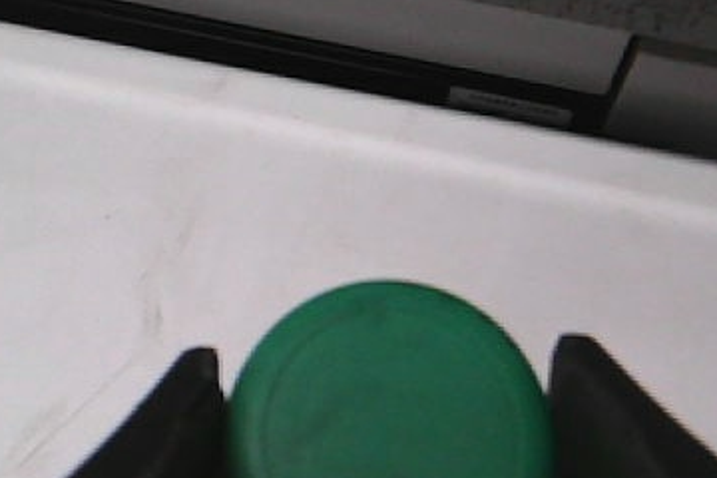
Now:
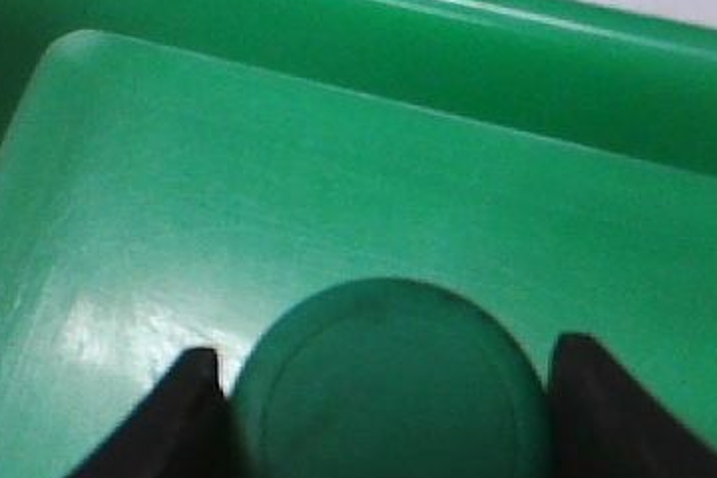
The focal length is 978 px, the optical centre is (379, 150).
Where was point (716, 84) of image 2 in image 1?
out of view
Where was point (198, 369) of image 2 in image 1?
on the gripper
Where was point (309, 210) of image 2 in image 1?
out of view
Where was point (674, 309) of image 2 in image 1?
out of view
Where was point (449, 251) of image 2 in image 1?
out of view
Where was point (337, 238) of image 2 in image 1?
out of view
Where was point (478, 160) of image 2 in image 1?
out of view
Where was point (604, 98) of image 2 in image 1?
out of view
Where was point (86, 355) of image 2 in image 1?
out of view
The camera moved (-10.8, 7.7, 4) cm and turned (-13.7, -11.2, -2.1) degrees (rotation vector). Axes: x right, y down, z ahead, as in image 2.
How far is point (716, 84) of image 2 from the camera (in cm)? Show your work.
In image 1: out of view, so can't triangulate
Depth by eye ~ 18.0 cm
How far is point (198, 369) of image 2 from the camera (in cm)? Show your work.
In image 1: it moves with the camera, so can't triangulate
Depth by eye ~ 10.5 cm
